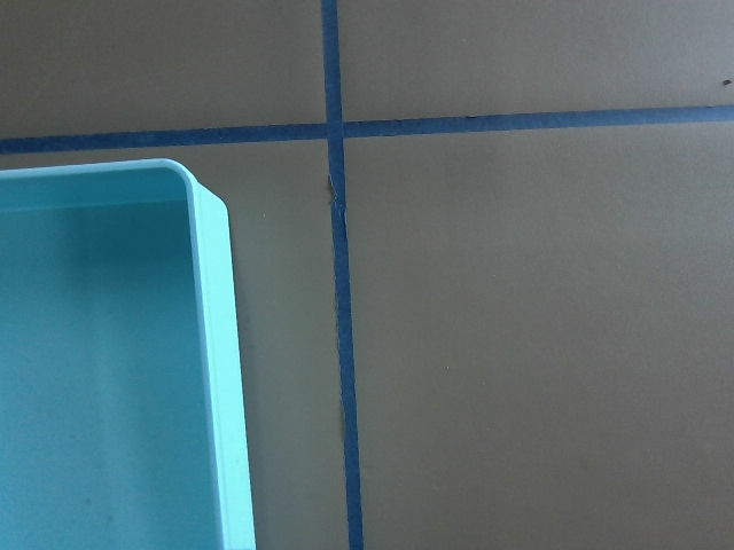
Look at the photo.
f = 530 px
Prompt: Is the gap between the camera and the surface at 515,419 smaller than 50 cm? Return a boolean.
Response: true

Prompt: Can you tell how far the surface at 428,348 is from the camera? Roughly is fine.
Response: around 36 cm

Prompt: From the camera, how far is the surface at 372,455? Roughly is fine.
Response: around 36 cm

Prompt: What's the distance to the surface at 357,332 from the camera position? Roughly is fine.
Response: around 36 cm

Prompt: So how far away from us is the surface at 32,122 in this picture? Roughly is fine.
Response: around 34 cm

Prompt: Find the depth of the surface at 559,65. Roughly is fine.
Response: around 35 cm

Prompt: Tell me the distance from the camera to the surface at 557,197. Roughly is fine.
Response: around 35 cm

